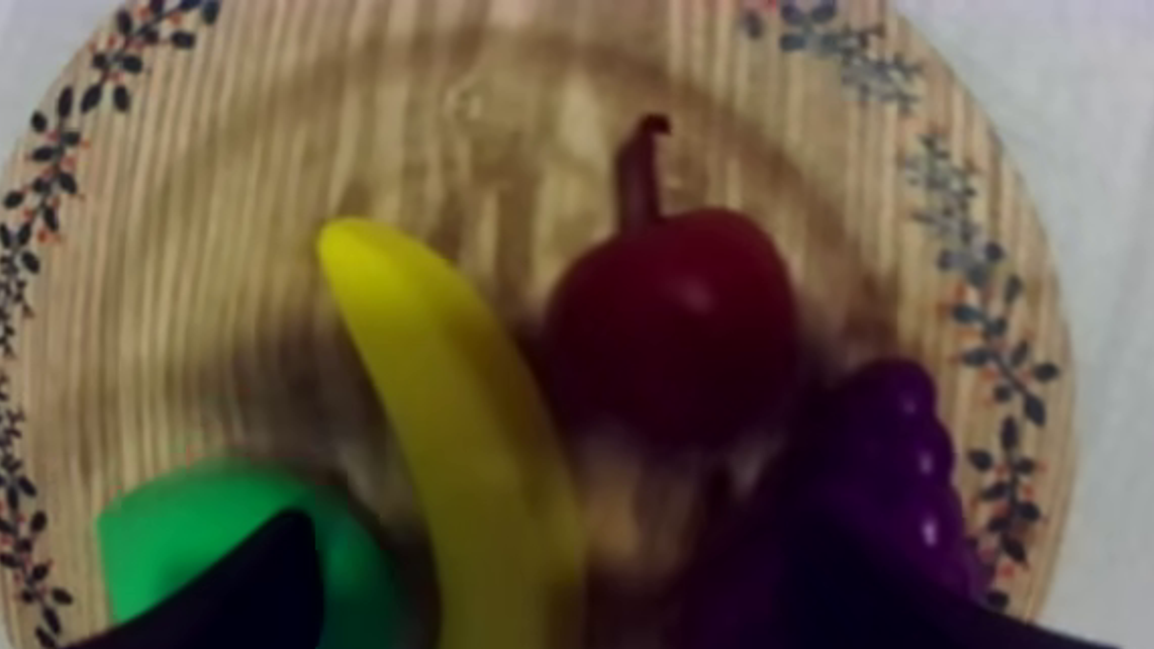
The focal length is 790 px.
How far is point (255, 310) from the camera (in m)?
0.197
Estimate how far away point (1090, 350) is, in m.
0.188
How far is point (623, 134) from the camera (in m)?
0.187
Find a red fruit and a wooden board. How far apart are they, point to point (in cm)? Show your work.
Red fruit: at (671, 316), depth ~ 15.0 cm
Wooden board: at (241, 120), depth ~ 19.0 cm
Offset in the image plane ~ 12.0 cm
Depth offset = 19.0 - 15.0 = 4.0 cm
Distance = sqrt(offset in the image plane**2 + depth offset**2) = sqrt(12.0**2 + 4.0**2) = 12.6 cm
